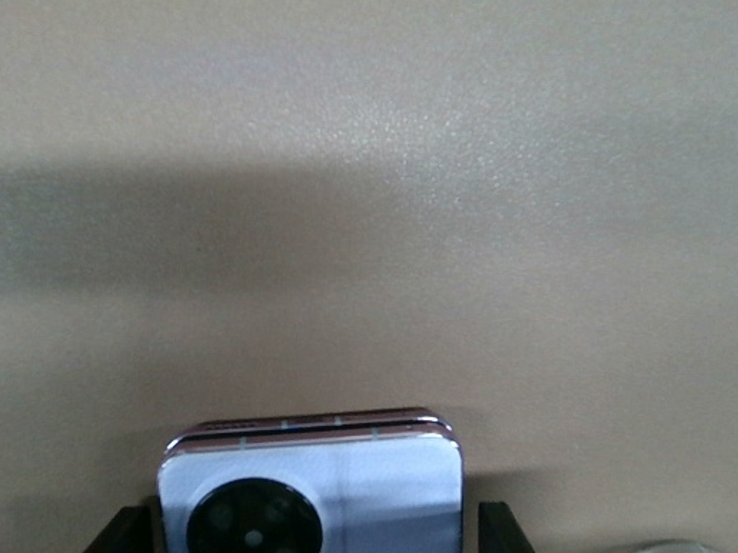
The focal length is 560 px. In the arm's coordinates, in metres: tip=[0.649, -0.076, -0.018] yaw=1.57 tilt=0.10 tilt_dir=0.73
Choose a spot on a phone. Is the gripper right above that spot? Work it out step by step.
Phone: at (312, 525)
Going straight down, the gripper lands at: (316, 513)
Offset right in the picture ≈ -0.001 m
Offset up in the picture ≈ 0.013 m, ignoring height (the point only appears below the landing spot because of the viewpoint)
Picture right, in the arm's axes = (cos(yaw), sin(yaw)) = (cos(1.57), sin(1.57)) = (0.001, 1.000)
Picture up, in the arm's axes = (-sin(yaw), cos(yaw)) = (-1.000, 0.001)
Move = offset right × picture right + offset up × picture up = -0.001 × (0.001, 1.000) + 0.013 × (-1.000, 0.001) = (-0.013, -0.001) m
Target = tip + move = (0.649, -0.076) + (-0.013, -0.001) = (0.636, -0.077) m
Distance to move = √((-0.013)² + (-0.001)²) = 0.013 m
Lined up (within 0.02 m)? 0.013 < 0.02, so yes
